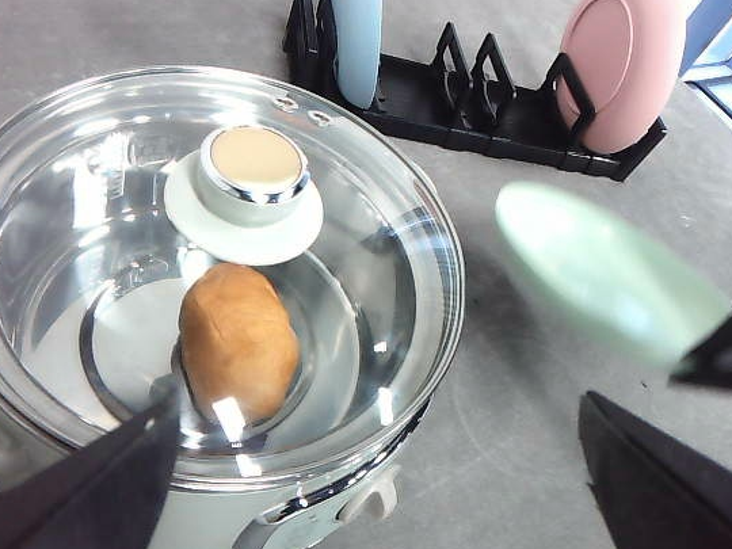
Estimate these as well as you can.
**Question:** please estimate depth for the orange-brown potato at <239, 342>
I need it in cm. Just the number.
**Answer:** 32.1

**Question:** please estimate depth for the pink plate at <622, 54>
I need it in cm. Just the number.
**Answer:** 60.5

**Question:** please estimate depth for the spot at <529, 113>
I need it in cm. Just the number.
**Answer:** 72.5

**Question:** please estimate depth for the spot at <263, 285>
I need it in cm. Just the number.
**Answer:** 35.3

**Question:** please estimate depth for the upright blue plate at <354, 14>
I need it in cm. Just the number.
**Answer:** 49.3

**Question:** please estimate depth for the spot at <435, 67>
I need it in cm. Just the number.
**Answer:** 70.2

